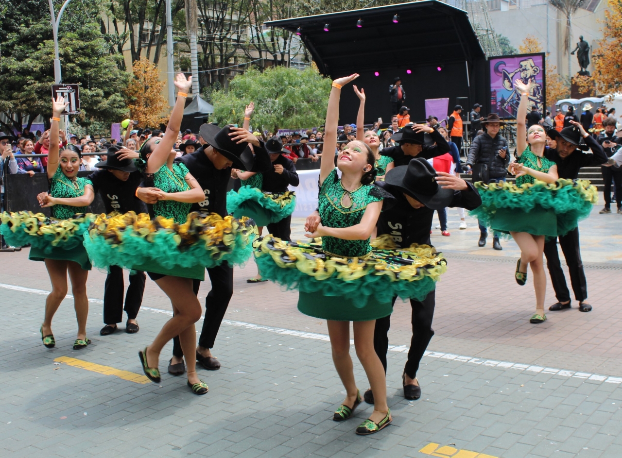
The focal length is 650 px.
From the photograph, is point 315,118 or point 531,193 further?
point 315,118

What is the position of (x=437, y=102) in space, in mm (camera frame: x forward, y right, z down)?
(25672, 5018, -5047)

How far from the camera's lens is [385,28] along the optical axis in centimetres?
2978

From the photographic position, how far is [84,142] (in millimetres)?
20516

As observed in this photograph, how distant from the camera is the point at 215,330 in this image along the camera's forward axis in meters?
5.84

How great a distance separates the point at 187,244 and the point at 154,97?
37496 millimetres

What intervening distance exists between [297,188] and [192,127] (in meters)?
11.4

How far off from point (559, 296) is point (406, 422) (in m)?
3.77

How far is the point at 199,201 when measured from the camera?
5168mm

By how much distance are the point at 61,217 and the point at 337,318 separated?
147 inches

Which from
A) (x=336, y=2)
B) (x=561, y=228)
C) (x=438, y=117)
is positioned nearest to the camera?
(x=561, y=228)

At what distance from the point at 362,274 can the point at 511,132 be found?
85.5 ft

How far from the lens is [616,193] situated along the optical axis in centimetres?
1581

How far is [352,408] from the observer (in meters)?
4.73

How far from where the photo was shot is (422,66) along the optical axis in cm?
3155

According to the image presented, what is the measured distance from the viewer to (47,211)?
15.5 metres

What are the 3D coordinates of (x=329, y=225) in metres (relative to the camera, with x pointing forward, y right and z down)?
(4.39, 0.12, -0.02)

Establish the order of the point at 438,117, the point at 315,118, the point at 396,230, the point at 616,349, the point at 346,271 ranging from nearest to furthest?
the point at 346,271 < the point at 396,230 < the point at 616,349 < the point at 438,117 < the point at 315,118

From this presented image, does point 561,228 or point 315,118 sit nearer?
point 561,228

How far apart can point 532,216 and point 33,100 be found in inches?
1195

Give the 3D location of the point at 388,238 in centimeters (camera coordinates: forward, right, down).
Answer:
(504, 61, 8)

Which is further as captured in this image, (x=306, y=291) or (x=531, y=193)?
(x=531, y=193)

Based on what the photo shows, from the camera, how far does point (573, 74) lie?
200 feet
